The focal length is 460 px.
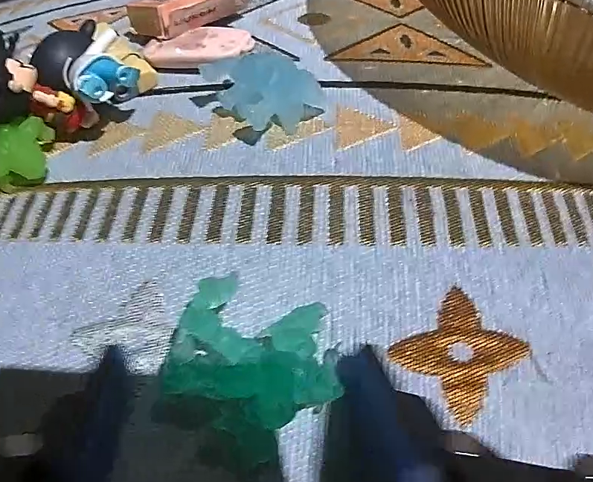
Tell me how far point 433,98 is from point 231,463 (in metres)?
0.167

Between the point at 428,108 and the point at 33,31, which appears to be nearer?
the point at 428,108

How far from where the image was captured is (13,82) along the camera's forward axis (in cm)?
15.0

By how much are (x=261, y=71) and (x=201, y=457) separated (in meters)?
0.152

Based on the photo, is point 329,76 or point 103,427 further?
point 329,76

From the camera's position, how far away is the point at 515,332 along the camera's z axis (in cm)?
13.0

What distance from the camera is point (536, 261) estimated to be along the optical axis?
144mm

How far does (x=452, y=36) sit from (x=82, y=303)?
22.3 cm

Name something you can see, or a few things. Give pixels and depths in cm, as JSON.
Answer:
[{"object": "green crystal toy", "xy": [249, 379], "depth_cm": 10.5}, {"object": "amber bowl", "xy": [574, 7], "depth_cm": 11.0}]

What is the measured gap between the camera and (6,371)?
0.127 metres

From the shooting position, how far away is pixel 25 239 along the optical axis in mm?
158

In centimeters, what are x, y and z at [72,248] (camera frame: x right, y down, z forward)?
(-8.2, 0.3, 15.5)

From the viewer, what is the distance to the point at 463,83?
20.0cm

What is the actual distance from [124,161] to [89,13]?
0.558ft

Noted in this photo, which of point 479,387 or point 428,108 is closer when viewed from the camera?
point 479,387

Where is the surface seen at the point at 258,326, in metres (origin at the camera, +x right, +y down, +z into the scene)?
(-0.011, 0.025, 0.136)

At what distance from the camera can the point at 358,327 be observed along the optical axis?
13.5cm

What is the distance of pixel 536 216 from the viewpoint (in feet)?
0.509
